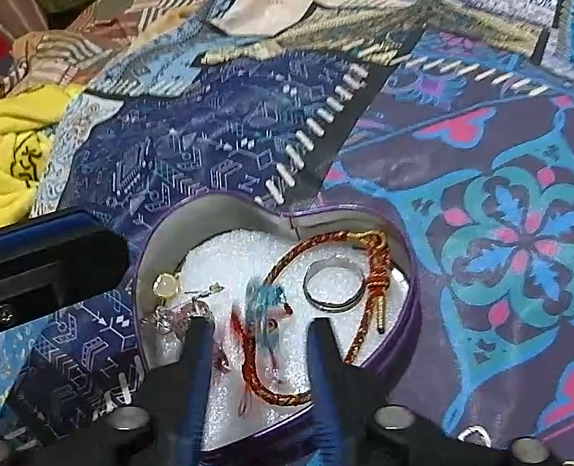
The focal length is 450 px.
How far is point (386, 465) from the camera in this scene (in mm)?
71

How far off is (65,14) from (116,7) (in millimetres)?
739

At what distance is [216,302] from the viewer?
0.159 metres

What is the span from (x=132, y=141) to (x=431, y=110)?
17.2 cm

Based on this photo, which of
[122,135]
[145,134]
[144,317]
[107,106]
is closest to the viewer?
[144,317]

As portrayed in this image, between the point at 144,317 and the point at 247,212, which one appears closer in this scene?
the point at 144,317

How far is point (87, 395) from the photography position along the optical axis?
0.171 m

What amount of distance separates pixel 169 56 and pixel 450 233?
285 millimetres

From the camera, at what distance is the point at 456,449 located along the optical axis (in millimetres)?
72

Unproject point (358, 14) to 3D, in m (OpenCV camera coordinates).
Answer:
(0.072, -0.208, 0.392)

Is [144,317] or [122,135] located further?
[122,135]

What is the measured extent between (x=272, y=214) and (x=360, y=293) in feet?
0.158

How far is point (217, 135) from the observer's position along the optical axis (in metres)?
0.234

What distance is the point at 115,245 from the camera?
11.4 cm

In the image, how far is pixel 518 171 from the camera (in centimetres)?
17.4

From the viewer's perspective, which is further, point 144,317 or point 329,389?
point 144,317

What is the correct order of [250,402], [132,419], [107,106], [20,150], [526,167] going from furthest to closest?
1. [20,150]
2. [107,106]
3. [526,167]
4. [250,402]
5. [132,419]

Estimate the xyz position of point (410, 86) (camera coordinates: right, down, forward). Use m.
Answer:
(0.064, -0.075, 0.219)

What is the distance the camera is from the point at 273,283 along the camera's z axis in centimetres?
16.1

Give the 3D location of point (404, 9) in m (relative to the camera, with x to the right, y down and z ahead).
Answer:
(0.108, -0.198, 0.358)

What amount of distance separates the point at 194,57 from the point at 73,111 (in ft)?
0.419

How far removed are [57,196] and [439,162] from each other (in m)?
0.279

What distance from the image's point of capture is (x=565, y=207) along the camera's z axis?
0.159 metres
